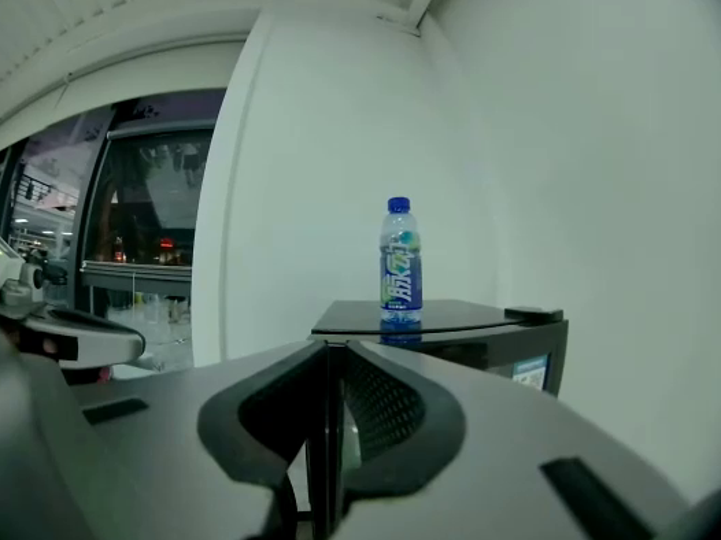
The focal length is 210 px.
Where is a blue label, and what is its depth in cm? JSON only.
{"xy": [400, 258], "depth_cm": 31.8}
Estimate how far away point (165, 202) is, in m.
0.852
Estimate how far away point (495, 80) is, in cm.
61.2
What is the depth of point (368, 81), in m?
0.812
